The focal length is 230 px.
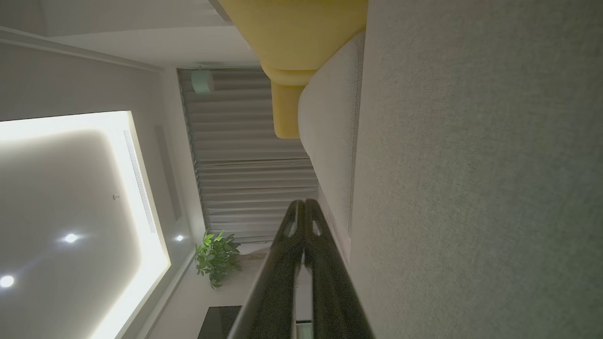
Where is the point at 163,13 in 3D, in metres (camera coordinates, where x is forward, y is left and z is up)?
(1.494, 0.924, 1.168)

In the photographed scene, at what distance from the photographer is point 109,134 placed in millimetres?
2498

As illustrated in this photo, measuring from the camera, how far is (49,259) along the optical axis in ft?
5.523

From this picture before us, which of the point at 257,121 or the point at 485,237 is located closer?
the point at 485,237

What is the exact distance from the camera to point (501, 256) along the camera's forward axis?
12.4 centimetres

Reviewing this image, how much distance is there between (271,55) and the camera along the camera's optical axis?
101.3 cm

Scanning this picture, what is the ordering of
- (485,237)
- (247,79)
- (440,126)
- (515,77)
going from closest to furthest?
(515,77), (485,237), (440,126), (247,79)

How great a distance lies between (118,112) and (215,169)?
1.567 m

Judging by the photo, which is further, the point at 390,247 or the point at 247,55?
the point at 247,55

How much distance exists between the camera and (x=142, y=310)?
276.6cm

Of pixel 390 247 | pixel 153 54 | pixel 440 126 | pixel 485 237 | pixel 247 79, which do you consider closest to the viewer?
pixel 485 237

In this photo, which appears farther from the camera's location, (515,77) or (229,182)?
(229,182)

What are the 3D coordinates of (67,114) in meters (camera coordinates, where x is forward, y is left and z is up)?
(1.938, 2.050, 0.646)

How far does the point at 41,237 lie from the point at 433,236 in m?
2.642

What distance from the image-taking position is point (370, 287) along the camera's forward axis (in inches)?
12.42

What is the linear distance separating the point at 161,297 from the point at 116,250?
0.944 m

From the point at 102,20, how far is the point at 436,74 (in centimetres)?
222.5

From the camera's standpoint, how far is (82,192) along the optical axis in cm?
218.8

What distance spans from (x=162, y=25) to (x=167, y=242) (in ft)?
10.099

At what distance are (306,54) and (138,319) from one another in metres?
3.323

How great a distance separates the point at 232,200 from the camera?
4102mm

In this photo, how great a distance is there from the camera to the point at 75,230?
83.01 inches

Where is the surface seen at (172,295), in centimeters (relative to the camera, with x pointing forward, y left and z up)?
(320.2, 180.9, -150.7)
